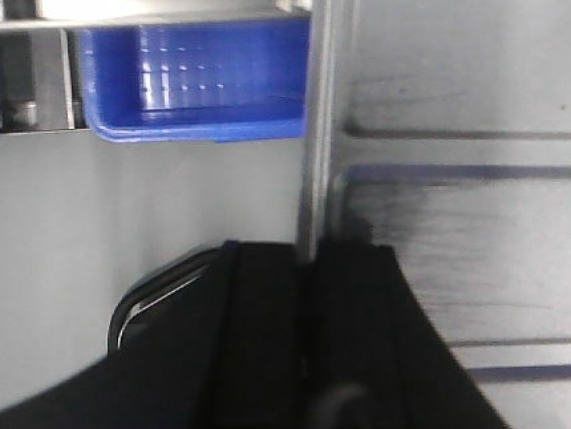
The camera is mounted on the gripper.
Let me know the depth of the spot at (233, 392). About 8.2 cm from the camera.
Let me know the depth of the spot at (324, 264). About 10.8 cm from the camera.
Let me know the depth of the spot at (239, 298). About 10.1 cm from the camera.
Let me know the depth of the spot at (341, 19). About 12.2 cm from the camera.
Let me know the depth of the spot at (416, 47). About 12.5 cm from the camera.
Let me know the depth of the spot at (100, 258). About 98.8 cm from the camera.
how far away is the spot at (41, 165) from the camera in this shot I'd say 98.4 cm.
